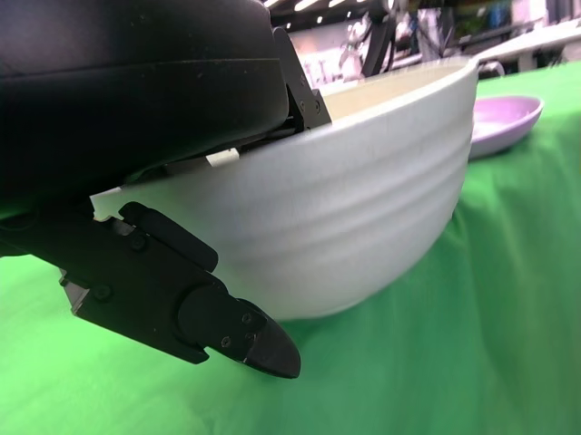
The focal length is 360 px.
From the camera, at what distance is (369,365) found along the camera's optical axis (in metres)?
0.157

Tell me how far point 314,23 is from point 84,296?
646.2 cm

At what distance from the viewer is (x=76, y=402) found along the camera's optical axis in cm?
17.9

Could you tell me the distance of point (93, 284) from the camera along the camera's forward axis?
68mm

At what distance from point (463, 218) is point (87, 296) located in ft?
0.784

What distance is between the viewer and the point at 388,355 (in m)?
0.161

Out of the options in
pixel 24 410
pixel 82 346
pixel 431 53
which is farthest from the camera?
pixel 431 53

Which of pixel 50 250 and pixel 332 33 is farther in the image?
pixel 332 33

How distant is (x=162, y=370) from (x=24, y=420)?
72 mm

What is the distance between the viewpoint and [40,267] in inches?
16.66

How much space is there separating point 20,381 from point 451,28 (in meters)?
3.234

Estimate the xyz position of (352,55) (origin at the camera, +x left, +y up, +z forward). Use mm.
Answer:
(-389, 1121, 2438)

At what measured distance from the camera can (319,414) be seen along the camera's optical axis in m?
0.136

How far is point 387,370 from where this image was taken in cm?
15.5

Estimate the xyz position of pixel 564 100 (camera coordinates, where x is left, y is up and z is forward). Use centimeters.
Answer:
(-31.3, 13.8, 41.0)

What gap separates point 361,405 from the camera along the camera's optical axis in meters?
0.141

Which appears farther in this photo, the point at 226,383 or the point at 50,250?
the point at 226,383

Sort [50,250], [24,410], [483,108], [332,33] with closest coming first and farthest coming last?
[50,250] < [24,410] < [483,108] < [332,33]

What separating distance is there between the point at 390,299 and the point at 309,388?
2.66 inches

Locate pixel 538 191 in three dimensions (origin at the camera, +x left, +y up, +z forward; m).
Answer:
(-0.188, 0.021, 0.273)

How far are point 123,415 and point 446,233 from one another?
0.209 meters

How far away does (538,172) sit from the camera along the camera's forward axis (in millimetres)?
293

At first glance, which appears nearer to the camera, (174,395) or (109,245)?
(109,245)
